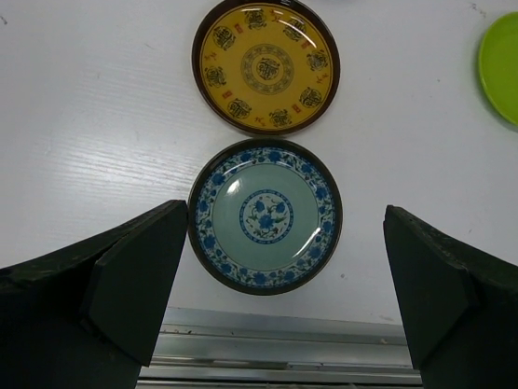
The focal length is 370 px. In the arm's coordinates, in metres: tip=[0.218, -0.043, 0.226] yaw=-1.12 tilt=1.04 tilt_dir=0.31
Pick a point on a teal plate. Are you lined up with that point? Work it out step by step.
Teal plate: pixel (265, 215)
Where the gripper would land if lowered straight down: (239, 217)
Gap right in the image ~ 0.025 m
Gap up in the image ~ 0.002 m
Image right, in the arm's axes = (cos(yaw), sin(yaw)) = (cos(-1.12), sin(-1.12)) = (0.436, -0.900)
Image up, in the arm's axes = (-sin(yaw), cos(yaw)) = (0.900, 0.436)
Move = gap right * image right + gap up * image up = 0.025 * (0.436, -0.900) + 0.002 * (0.900, 0.436) = (0.013, -0.022) m
Goal = tip + move = (0.218, -0.043) + (0.013, -0.022) = (0.231, -0.065) m
Distance to move = sqrt(0.013**2 + (-0.022)**2) = 0.026 m
Lined up (within 0.02 m)? 0.026 >= 0.02, so no
